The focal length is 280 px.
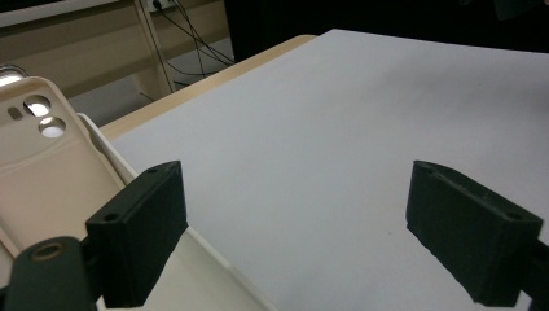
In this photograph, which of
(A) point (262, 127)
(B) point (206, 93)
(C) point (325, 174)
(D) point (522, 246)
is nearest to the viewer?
(D) point (522, 246)

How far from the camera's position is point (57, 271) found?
5.4cm

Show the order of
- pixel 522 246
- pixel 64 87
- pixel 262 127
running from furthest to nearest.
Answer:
pixel 64 87 > pixel 262 127 > pixel 522 246

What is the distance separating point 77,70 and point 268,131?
4.835 ft

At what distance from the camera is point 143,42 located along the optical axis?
5.071 ft

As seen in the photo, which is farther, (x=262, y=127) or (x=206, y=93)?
(x=206, y=93)

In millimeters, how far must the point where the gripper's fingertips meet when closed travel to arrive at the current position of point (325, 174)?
183

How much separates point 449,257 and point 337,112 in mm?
317

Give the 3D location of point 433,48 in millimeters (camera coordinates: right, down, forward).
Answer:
(291, -196, 509)

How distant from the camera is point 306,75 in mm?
483

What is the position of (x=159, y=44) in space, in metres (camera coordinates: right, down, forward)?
(-0.648, -0.633, 1.591)

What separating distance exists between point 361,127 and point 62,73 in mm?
1563

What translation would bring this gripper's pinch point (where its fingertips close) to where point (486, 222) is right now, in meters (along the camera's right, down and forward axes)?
(0.041, 0.008, -0.047)

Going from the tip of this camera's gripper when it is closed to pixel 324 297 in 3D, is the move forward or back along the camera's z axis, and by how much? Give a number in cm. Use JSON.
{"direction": "forward", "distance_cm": 8.1}

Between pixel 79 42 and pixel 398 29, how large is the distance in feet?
4.736

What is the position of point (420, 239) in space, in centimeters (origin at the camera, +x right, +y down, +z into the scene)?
(4.9, 2.8, 9.3)

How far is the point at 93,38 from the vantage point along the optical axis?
138.1cm

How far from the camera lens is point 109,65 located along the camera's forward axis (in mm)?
1483

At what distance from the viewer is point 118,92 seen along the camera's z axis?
2223 mm

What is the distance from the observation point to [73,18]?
1.294m

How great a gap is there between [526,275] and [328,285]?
0.153 metres

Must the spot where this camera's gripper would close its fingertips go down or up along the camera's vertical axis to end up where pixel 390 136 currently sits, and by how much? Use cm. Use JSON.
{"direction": "up", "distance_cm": 3.0}

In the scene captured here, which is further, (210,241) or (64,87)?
(64,87)

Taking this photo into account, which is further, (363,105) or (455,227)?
(363,105)

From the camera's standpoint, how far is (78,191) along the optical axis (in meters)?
0.235

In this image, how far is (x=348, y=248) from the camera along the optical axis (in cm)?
22.3

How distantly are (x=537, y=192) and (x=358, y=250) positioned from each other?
173 mm
